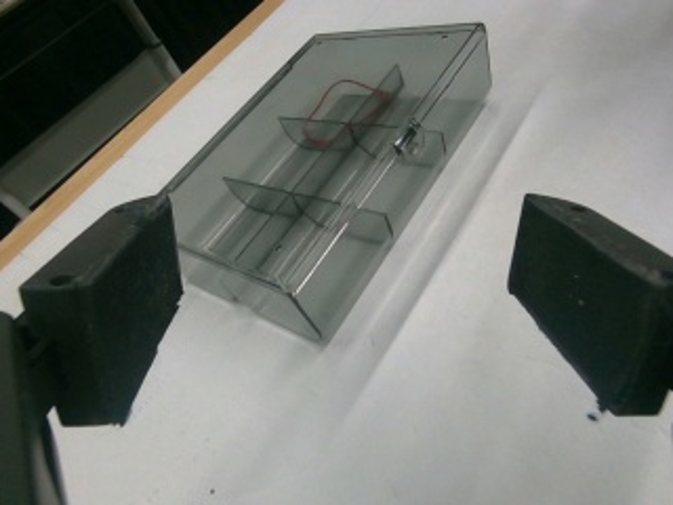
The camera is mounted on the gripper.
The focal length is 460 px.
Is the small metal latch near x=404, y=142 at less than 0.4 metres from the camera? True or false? true
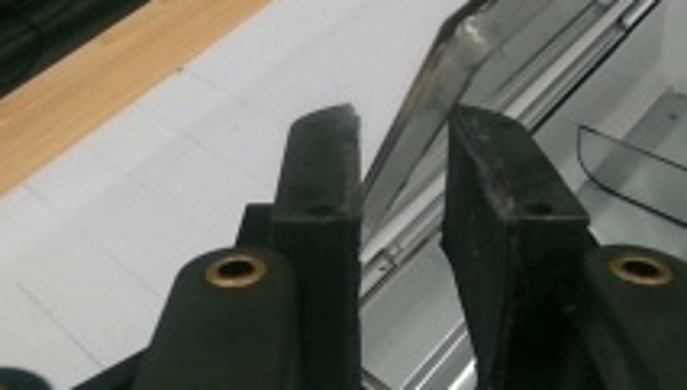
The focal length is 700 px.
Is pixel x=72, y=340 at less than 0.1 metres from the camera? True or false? false
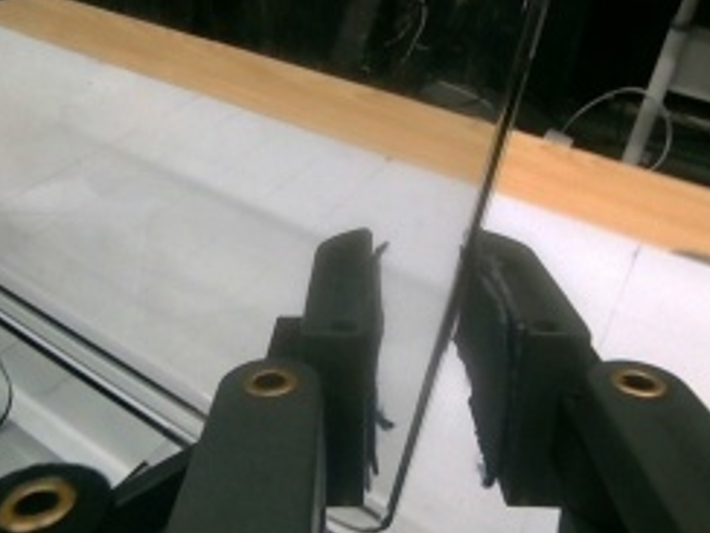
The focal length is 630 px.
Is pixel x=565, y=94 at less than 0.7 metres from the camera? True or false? false
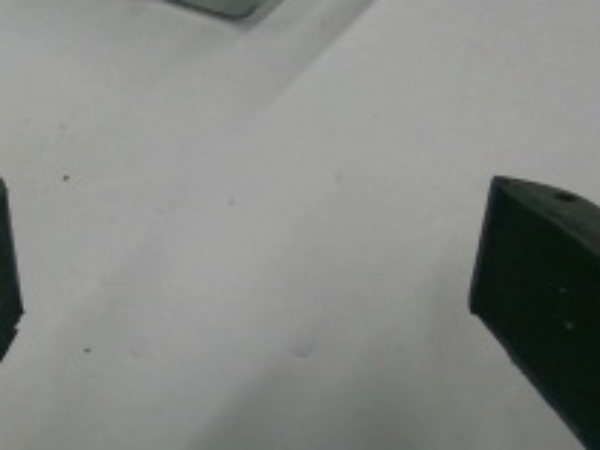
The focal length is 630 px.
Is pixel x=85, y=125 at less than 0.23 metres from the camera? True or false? true
